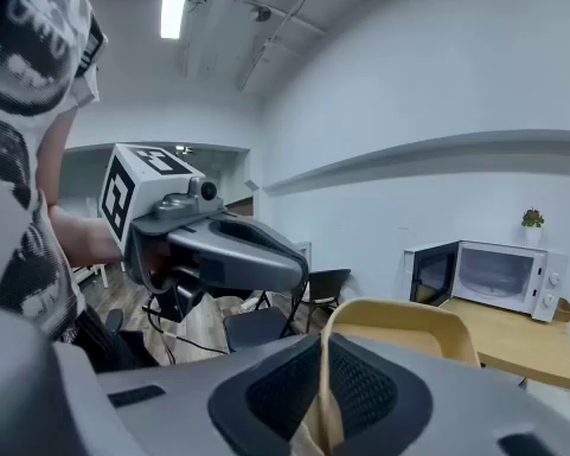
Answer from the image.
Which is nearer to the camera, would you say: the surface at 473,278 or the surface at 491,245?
the surface at 491,245
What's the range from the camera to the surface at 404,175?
101.2cm
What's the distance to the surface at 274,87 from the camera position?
268.8cm
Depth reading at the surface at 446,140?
66.3cm
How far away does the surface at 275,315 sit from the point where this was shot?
110.8cm
